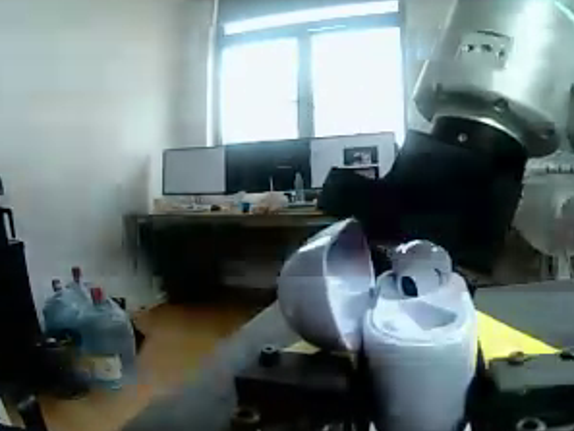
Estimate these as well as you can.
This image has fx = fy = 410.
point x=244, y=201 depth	2.56 m
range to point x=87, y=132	2.45 m
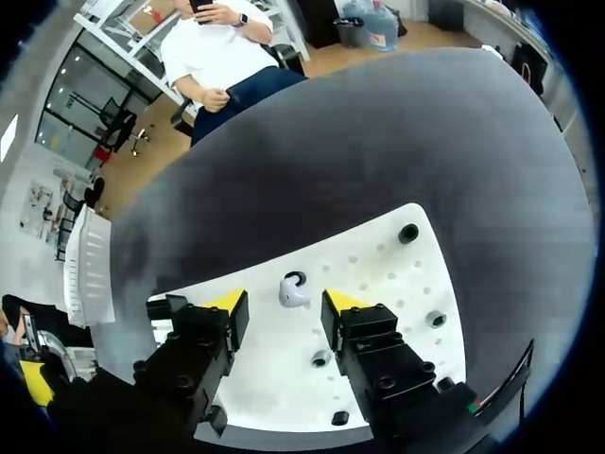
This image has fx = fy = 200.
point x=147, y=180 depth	1.66 m
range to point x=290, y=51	0.54 m
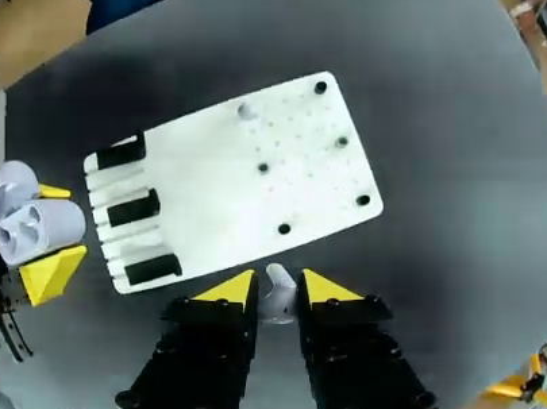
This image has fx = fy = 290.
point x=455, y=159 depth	0.28 m
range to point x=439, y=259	0.27 m
